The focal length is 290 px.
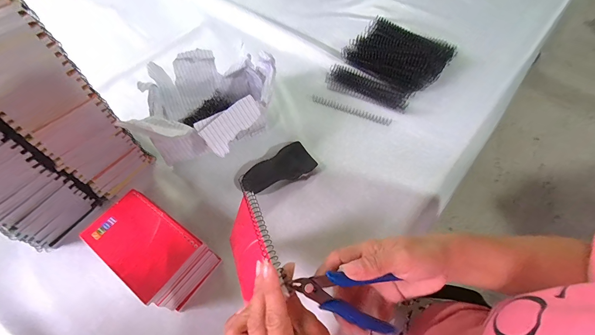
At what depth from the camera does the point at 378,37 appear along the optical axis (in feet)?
1.872

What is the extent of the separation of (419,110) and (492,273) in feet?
1.027

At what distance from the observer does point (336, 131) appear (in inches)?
20.15

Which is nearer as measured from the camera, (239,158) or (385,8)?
(239,158)

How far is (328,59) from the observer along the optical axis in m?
0.604

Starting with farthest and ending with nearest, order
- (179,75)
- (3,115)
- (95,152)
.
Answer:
1. (179,75)
2. (95,152)
3. (3,115)

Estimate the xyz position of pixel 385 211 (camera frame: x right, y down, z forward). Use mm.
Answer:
(129, 65, 420)

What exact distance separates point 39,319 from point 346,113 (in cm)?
53.8

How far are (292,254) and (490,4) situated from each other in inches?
34.72

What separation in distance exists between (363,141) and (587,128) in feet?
5.090

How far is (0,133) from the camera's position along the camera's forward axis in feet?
1.021

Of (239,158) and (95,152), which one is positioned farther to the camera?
(239,158)

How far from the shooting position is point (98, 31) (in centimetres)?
72.9

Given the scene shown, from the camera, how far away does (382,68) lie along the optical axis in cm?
55.4

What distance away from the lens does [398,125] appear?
50.3 cm

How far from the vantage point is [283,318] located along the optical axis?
0.221m

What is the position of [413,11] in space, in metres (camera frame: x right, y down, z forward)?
(0.286, -0.385, 0.709)

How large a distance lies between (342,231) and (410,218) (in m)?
0.102

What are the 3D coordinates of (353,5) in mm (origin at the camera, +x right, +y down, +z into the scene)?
(144, -415, 730)

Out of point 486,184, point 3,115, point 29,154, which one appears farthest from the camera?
point 486,184

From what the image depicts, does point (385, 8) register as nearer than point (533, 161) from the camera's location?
Yes

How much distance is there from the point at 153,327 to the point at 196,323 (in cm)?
5.3

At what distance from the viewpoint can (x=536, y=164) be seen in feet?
4.313
